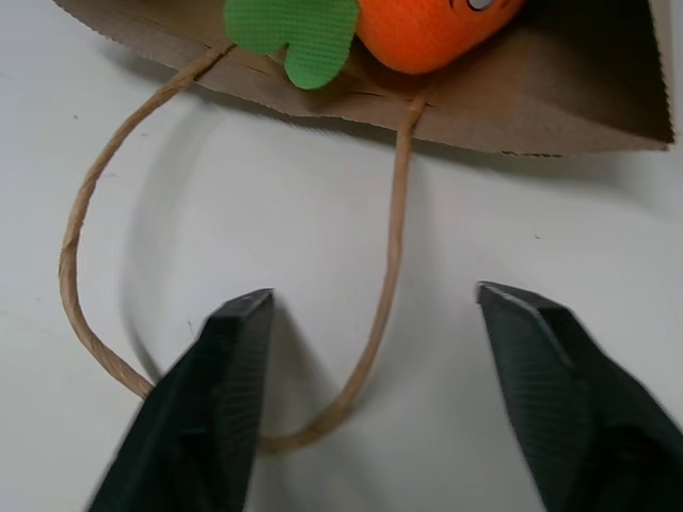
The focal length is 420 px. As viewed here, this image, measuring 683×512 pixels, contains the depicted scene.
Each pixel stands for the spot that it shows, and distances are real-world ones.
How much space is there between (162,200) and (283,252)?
4.0cm

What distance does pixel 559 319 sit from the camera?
0.245 ft

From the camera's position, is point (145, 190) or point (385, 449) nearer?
point (385, 449)

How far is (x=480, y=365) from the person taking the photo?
0.09 m

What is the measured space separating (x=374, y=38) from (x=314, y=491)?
0.359ft

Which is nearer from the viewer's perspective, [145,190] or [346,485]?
[346,485]

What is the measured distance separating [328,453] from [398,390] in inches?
0.81

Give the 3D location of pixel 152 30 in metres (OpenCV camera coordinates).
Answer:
(-0.060, -0.074, 0.135)

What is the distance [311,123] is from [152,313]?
0.07m

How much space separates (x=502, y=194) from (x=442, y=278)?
3.0 cm

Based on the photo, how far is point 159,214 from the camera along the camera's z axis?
4.62 inches

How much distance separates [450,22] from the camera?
4.12 inches

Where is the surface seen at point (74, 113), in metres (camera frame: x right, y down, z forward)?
(-0.083, -0.045, 0.132)

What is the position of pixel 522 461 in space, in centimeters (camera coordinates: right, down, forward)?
(3.6, 4.0, 8.1)

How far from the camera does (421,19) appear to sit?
4.05 inches

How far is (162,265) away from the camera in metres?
0.11

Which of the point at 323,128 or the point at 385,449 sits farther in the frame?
the point at 323,128

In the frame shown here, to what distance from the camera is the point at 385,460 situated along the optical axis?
0.09 m

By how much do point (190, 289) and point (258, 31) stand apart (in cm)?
6.9

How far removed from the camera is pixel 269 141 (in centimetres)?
12.5

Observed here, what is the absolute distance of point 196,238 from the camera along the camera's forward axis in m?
0.11
